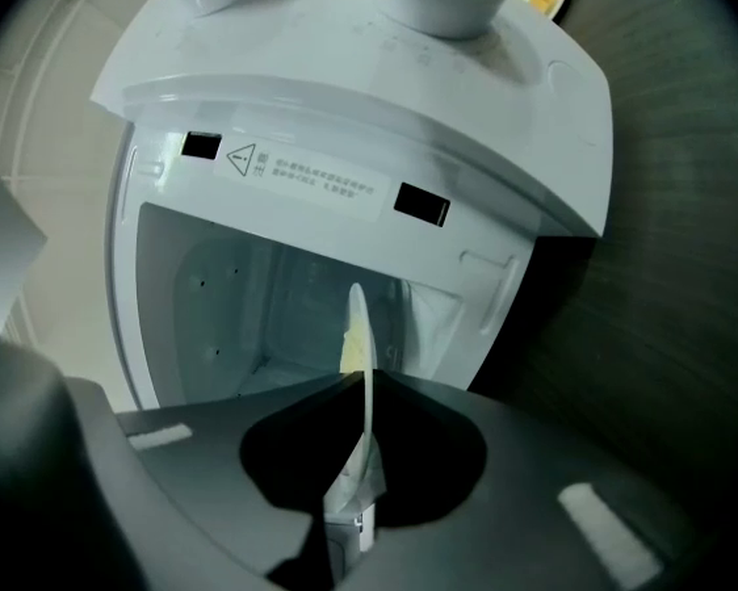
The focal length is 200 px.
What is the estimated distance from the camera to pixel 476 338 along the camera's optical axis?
0.304 feet

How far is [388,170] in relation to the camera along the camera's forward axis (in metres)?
0.07

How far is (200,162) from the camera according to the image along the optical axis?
0.187 ft

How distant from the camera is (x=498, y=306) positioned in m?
0.09

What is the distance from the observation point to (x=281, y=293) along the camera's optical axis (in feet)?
1.08

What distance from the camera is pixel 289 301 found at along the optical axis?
0.34m

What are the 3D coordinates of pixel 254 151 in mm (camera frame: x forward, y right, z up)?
(58, -44, 53)

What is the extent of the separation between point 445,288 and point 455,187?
43 mm

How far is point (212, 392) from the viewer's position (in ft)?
0.68

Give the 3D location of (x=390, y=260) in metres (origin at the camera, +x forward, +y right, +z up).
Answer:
(0.078, 0.009, 0.014)

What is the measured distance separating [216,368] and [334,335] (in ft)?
0.65

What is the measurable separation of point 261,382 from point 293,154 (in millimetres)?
380

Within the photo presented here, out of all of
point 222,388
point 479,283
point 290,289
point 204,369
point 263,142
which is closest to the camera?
point 263,142

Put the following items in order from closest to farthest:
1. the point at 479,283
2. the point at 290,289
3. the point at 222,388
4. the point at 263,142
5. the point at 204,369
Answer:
the point at 263,142
the point at 479,283
the point at 204,369
the point at 222,388
the point at 290,289

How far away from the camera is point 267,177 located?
0.204 feet

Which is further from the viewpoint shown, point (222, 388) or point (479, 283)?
point (222, 388)

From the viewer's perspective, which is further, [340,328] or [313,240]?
[340,328]

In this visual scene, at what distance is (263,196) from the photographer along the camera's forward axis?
6.5cm

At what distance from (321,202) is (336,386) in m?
0.08

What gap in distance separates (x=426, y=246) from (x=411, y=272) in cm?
1.2

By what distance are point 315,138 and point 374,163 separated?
0.076 ft

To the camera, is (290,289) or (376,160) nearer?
(376,160)

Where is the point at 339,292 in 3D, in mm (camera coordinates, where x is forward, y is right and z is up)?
(337, -50, 5)
